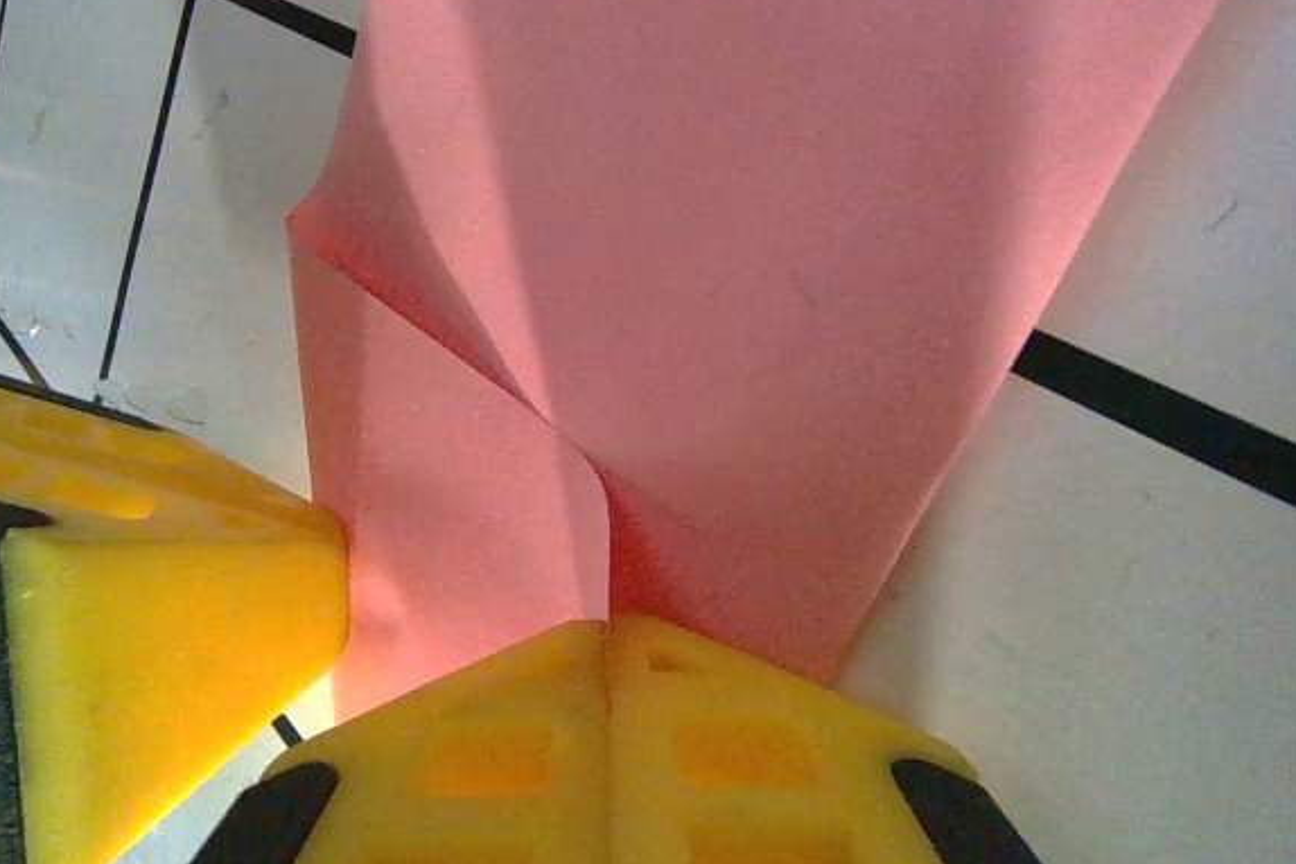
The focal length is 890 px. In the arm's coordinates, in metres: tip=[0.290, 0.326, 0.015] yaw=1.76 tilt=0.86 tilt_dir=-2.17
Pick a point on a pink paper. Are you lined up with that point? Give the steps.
Pink paper: pixel (755, 93)
Where the gripper would land, going straight down: (630, 659)
Gap right in the picture: about 0.019 m
Gap up in the picture: about 0.057 m
Picture right, in the arm's axes = (cos(yaw), sin(yaw)) = (cos(1.76), sin(1.76)) = (-0.188, 0.982)
Picture up, in the arm's axes = (-sin(yaw), cos(yaw)) = (-0.982, -0.188)
Move = gap right * picture right + gap up * picture up = 0.019 * (-0.188, 0.982) + 0.057 * (-0.982, -0.188) = (-0.060, 0.008) m
New position = tip + move = (0.290, 0.326) + (-0.060, 0.008) = (0.230, 0.334) m
Distance to move = sqrt((-0.060)^2 + 0.008^2) = 0.061 m
Lined up (within 0.02 m)? 0.061 >= 0.02, so no
